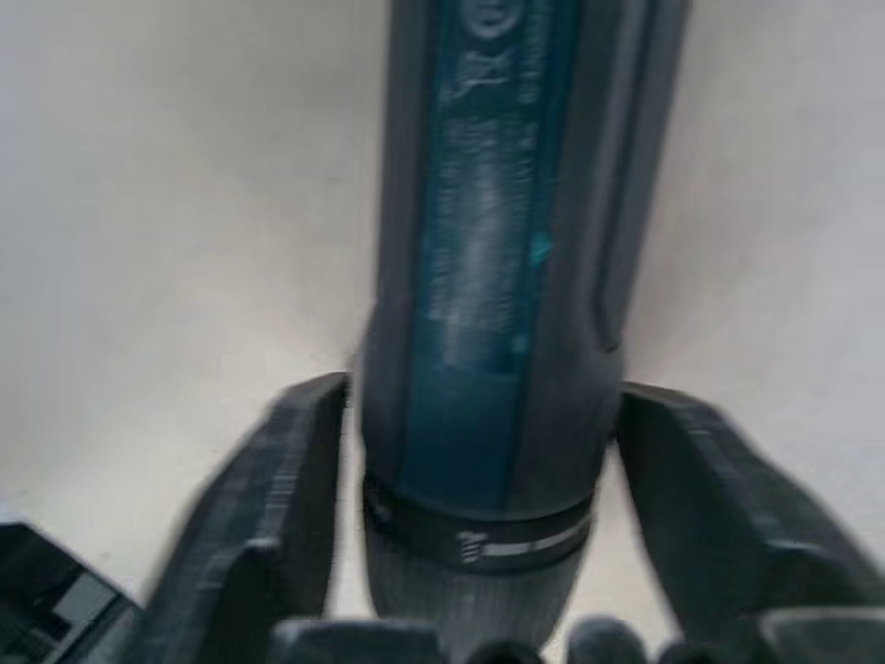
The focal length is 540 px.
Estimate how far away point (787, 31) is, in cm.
7.9
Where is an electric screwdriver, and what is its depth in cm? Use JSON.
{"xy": [527, 104], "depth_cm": 5.8}
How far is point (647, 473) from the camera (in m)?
0.080
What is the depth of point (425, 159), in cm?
6.4
